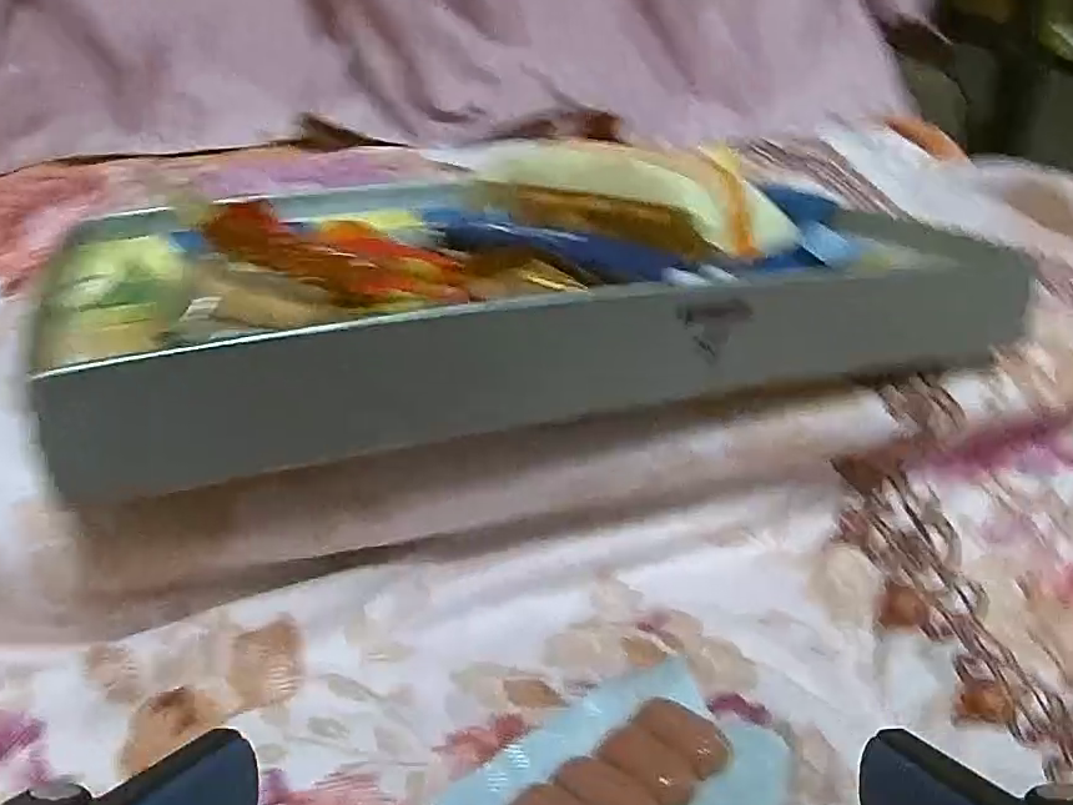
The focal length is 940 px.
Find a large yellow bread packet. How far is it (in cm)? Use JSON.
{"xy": [689, 196], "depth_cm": 37.6}
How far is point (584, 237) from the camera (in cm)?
39.1
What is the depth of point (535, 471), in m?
0.288
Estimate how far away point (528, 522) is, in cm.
31.8
